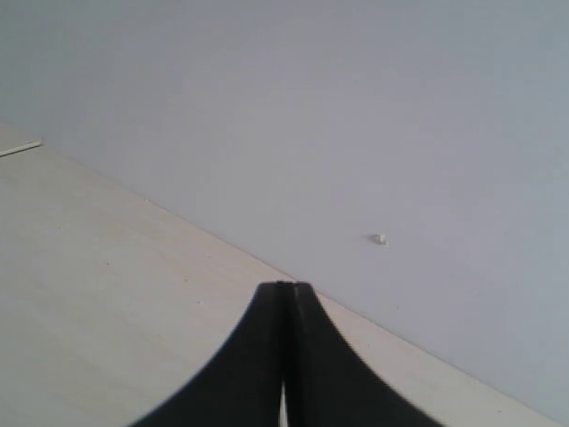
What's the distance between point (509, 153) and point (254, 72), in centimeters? 33.7cm
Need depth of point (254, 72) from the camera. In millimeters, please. 587mm.
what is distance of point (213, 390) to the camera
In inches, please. Roughly 2.8in.
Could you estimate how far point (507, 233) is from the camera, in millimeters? I'd estimate 615mm.
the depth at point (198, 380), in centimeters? Depth: 7.4cm.
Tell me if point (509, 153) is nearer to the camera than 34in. Yep.
